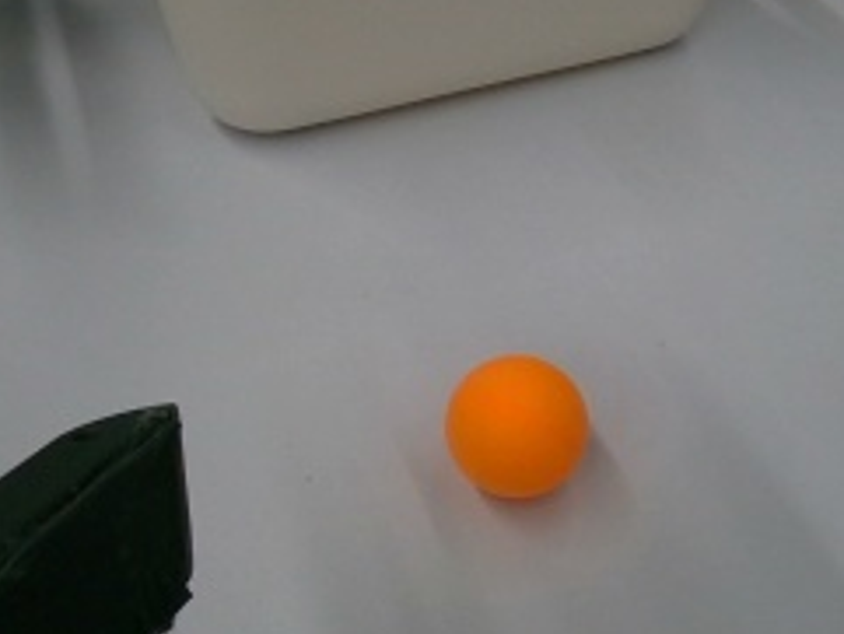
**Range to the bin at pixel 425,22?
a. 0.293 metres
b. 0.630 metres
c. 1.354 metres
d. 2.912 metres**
a.

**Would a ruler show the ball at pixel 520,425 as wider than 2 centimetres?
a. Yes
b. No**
a.

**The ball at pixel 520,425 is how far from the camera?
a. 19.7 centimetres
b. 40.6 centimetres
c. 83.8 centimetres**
a.

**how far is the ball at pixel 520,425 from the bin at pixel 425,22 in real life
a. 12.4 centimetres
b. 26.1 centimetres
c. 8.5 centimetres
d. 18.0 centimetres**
d.

